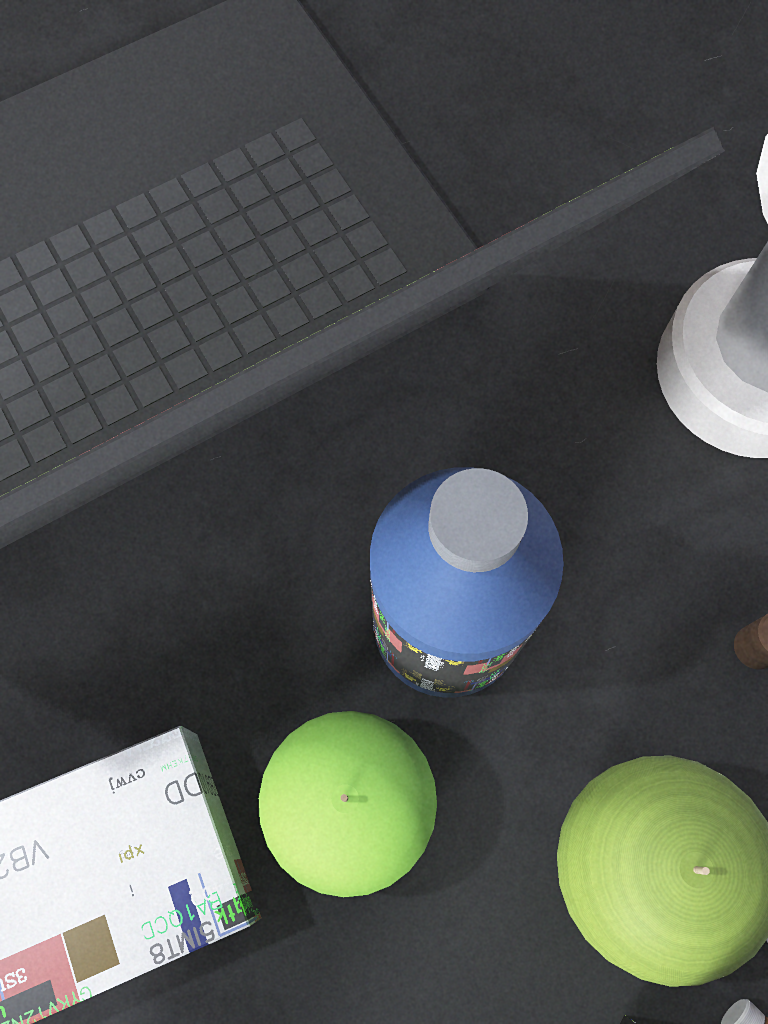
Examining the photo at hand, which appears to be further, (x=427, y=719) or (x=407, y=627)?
(x=427, y=719)

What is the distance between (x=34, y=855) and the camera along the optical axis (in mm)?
379

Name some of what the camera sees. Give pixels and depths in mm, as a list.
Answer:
- bottle (461, 578): 311 mm

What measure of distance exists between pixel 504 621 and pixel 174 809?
0.16 meters

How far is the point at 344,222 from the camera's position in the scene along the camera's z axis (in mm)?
502

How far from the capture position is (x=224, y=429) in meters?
0.47

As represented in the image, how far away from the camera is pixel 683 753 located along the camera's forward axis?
429 mm

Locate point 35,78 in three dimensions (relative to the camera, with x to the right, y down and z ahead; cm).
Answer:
(-19.8, -24.6, 54.8)

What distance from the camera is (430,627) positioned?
32.7 cm

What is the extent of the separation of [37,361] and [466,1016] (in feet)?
1.17

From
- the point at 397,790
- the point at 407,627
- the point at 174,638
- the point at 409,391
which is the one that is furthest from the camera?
the point at 409,391

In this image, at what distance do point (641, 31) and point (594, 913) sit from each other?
0.48 m

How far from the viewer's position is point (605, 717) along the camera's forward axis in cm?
43.4

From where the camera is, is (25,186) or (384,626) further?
(25,186)

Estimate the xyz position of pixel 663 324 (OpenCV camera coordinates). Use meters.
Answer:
(0.144, -0.097, 0.497)

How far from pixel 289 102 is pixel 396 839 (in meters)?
0.39

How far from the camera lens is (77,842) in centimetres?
38.1

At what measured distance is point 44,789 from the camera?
15.25 inches
